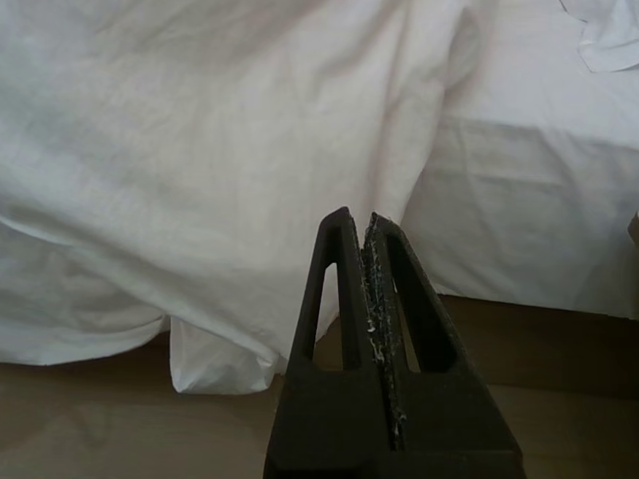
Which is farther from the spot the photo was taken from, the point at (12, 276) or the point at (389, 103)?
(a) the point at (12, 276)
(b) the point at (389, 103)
a
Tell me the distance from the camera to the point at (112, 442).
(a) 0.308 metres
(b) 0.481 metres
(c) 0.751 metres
c
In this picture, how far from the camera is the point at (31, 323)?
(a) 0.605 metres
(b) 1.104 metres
a
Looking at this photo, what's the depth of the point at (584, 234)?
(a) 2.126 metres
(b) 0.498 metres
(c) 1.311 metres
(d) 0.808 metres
b
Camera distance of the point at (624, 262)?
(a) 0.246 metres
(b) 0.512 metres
b
